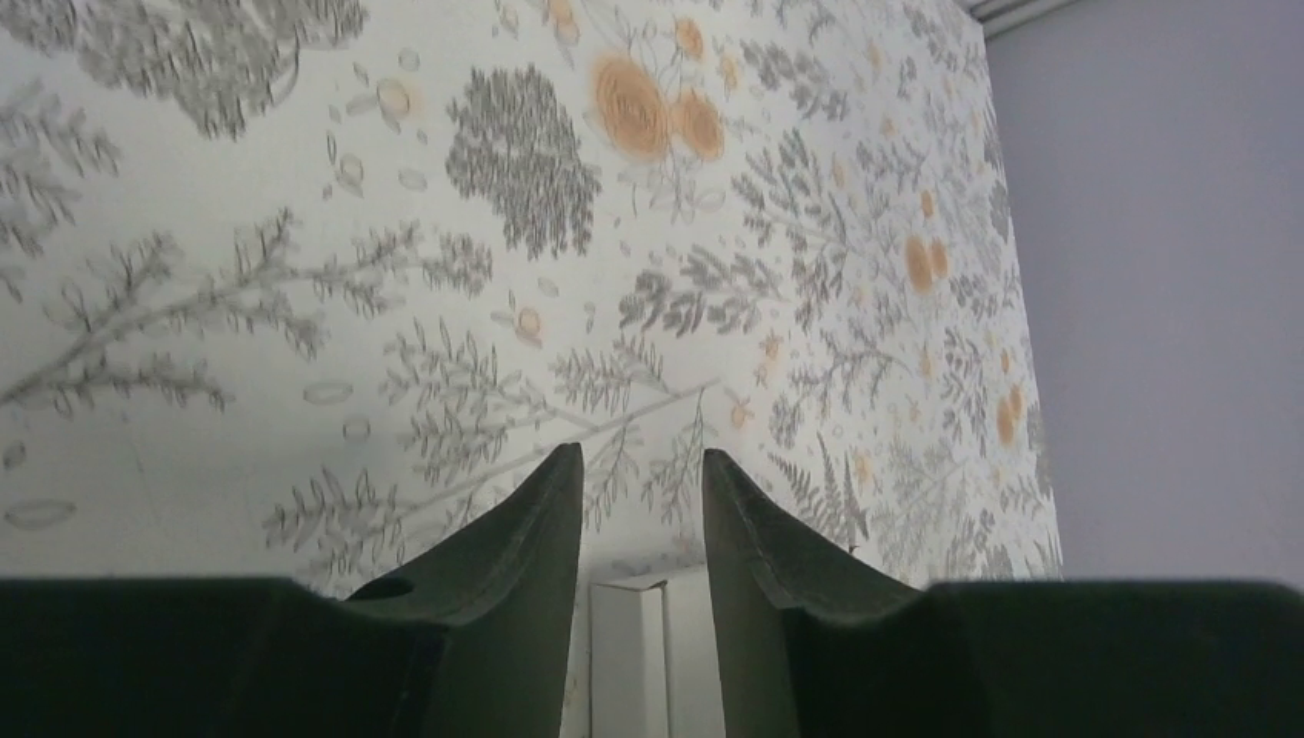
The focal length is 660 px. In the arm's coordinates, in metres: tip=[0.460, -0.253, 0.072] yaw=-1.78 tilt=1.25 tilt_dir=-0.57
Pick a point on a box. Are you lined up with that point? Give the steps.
Box: pixel (654, 669)
Spot straight below the gripper: (493, 472)
Gap right in the image ≈ 0.045 m
Gap up in the image ≈ -0.056 m
Image right, in the arm's axes = (cos(yaw), sin(yaw)) = (cos(-1.78), sin(-1.78)) = (-0.208, -0.978)
Image up, in the arm's axes = (-sin(yaw), cos(yaw)) = (0.978, -0.208)
Move = gap right × image right + gap up × image up = 0.045 × (-0.208, -0.978) + (-0.056) × (0.978, -0.208) = (-0.064, -0.032) m
Goal = tip + move = (0.460, -0.253) + (-0.064, -0.032) = (0.396, -0.285) m
Distance to move = √((-0.064)² + (-0.032)²) = 0.072 m
Lined up (within 0.02 m)? 0.072 ≥ 0.02, so no
